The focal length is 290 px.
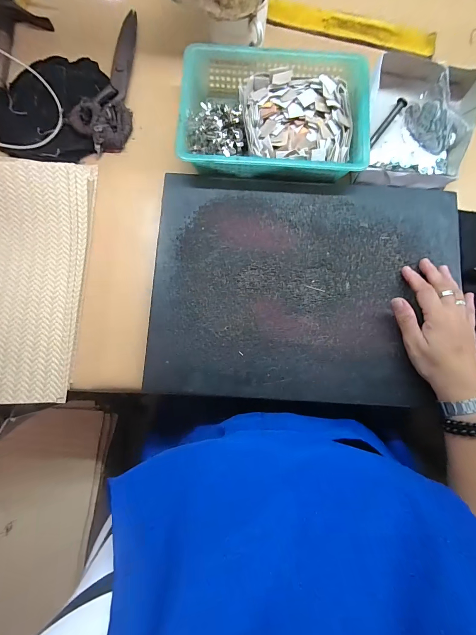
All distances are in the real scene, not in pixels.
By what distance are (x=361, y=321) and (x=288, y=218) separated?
0.168 meters

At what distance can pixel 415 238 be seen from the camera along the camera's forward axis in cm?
38.9

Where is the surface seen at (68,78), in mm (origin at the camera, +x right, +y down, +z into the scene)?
(-250, -351, 435)

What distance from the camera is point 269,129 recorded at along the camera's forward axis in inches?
15.82

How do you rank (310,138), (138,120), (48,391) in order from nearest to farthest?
1. (48,391)
2. (310,138)
3. (138,120)

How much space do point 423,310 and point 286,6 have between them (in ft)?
1.750

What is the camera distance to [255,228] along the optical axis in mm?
394

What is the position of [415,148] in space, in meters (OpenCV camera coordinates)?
(0.254, -0.240, 0.413)

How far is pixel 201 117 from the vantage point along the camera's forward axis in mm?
382

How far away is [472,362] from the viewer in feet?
1.060

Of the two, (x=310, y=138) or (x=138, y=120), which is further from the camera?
(x=138, y=120)

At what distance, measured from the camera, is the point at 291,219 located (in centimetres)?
39.4

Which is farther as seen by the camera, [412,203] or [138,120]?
[138,120]

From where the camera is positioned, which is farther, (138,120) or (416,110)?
(138,120)

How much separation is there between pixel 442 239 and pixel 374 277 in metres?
0.108

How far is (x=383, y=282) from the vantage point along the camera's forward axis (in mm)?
380

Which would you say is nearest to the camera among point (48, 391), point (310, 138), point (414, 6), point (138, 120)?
point (48, 391)

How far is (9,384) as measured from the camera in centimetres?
36.1

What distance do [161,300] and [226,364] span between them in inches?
4.67

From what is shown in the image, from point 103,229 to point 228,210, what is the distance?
175 millimetres

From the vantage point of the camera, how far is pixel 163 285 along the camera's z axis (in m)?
0.381

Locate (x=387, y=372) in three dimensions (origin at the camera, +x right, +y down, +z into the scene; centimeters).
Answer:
(18.6, 6.8, 35.7)

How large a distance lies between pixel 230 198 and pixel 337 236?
0.509 ft
